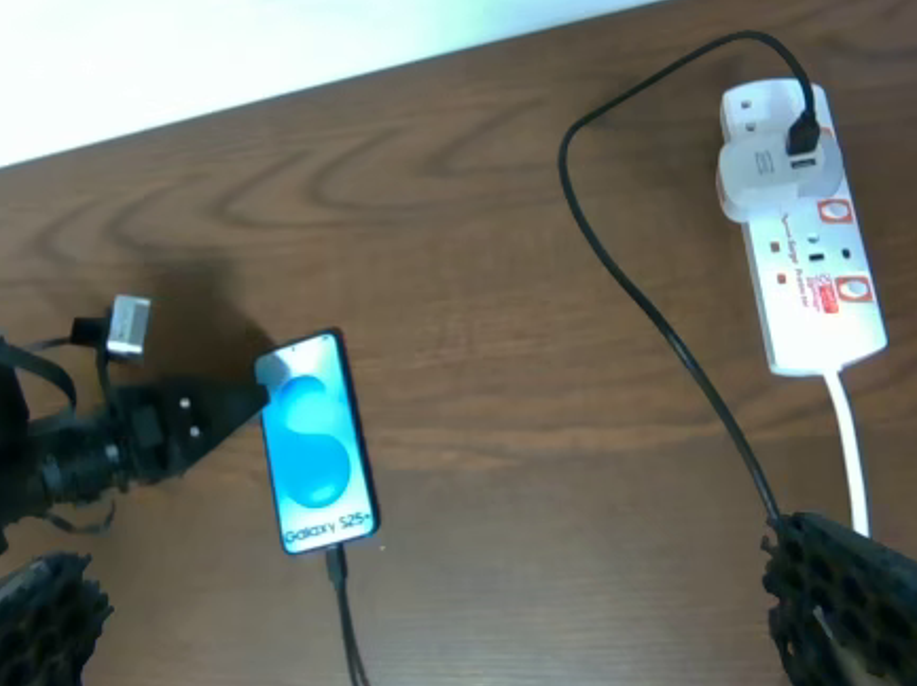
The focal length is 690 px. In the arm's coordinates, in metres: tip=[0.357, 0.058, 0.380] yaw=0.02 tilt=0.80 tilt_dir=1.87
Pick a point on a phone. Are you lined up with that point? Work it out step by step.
Phone: at (314, 435)
Spot straight below the gripper: (577, 581)
Gap right in the picture ≈ -0.187 m
Gap up in the picture ≈ 0.105 m
Picture right, in the arm's axes = (cos(yaw), sin(yaw)) = (cos(0.02), sin(0.02)) = (1.000, 0.020)
Picture up, in the arm's axes = (-sin(yaw), cos(yaw)) = (-0.020, 1.000)
Move = gap right · picture right + gap up · picture up = -0.187 · (1.000, 0.020) + 0.105 · (-0.020, 1.000) = (-0.189, 0.101) m
Target = tip + move = (0.357, 0.058) + (-0.189, 0.101) = (0.168, 0.159) m
Distance to move = √((-0.189)² + 0.101²) = 0.214 m
Lined up (within 0.02 m)? 0.214 ≥ 0.02, so no
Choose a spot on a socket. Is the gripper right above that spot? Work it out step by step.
Socket: at (812, 280)
Spot straight below the gripper: (577, 581)
Gap right in the picture ≈ 0.161 m
Gap up in the picture ≈ 0.180 m
Picture right, in the arm's axes = (cos(yaw), sin(yaw)) = (cos(0.02), sin(0.02)) = (1.000, 0.020)
Picture up, in the arm's axes = (-sin(yaw), cos(yaw)) = (-0.020, 1.000)
Move = gap right · picture right + gap up · picture up = 0.161 · (1.000, 0.020) + 0.180 · (-0.020, 1.000) = (0.157, 0.183) m
Target = tip + move = (0.357, 0.058) + (0.157, 0.183) = (0.514, 0.241) m
Distance to move = √(0.157² + 0.183²) = 0.241 m
Lined up (within 0.02 m)? 0.241 ≥ 0.02, so no
